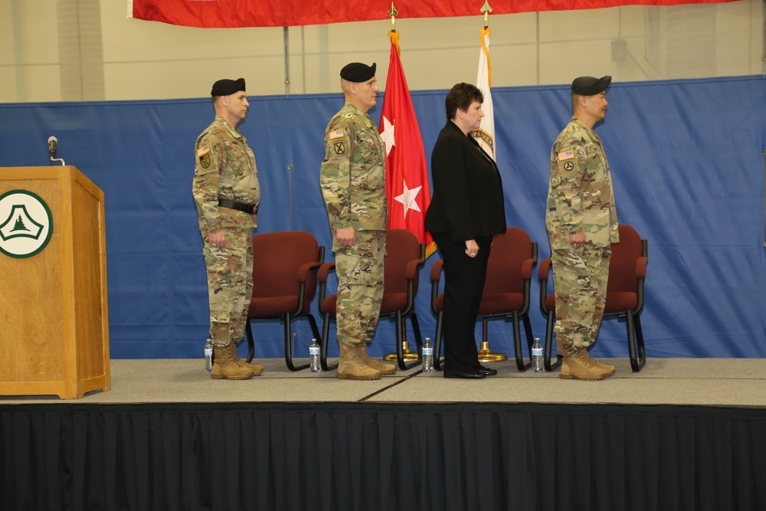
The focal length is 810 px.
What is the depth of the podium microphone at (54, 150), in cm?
430.9
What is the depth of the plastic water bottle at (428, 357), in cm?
493.0
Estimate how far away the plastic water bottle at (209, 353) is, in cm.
519.9
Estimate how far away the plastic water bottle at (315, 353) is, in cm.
503.1
